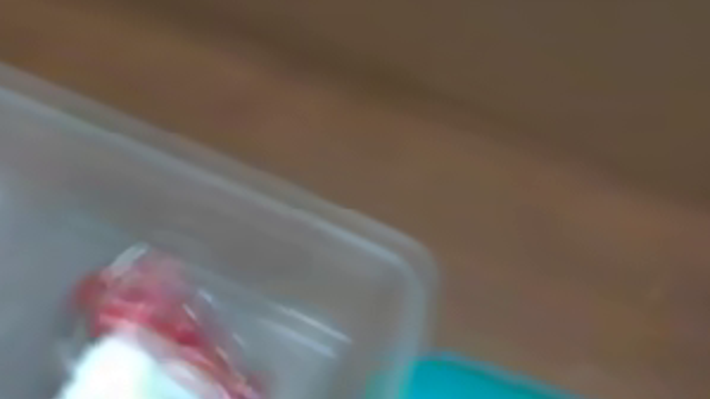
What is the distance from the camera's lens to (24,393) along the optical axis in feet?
1.347

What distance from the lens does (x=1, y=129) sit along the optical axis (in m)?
0.445

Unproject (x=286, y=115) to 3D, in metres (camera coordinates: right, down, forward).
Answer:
(-0.057, -0.066, 0.621)

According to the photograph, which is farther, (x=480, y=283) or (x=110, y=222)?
(x=480, y=283)

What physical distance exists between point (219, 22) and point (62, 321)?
1.016 feet

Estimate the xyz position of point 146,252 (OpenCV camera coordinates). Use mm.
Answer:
(-137, 35, 491)

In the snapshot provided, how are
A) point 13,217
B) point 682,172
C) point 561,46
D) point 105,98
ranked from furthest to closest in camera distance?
point 682,172 > point 561,46 > point 105,98 > point 13,217

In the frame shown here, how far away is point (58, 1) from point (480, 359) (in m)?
0.437

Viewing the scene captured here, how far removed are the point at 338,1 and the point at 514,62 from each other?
145 millimetres

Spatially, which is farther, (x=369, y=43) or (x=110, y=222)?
(x=369, y=43)

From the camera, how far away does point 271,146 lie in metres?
0.595

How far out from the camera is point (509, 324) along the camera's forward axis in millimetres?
561

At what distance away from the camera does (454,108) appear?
678 millimetres

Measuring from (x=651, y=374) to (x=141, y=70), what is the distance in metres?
0.437

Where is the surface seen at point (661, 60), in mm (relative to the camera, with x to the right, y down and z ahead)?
(219, -100, 621)

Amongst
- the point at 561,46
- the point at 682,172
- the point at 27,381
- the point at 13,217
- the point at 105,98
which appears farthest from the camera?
the point at 682,172

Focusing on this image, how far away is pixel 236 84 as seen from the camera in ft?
2.051

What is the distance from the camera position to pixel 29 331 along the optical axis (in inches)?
17.07

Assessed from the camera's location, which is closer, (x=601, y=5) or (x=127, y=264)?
(x=127, y=264)

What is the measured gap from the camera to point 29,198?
0.484m

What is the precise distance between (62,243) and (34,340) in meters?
0.072

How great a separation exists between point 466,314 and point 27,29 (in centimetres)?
40.2

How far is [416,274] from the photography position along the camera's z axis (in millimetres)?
427
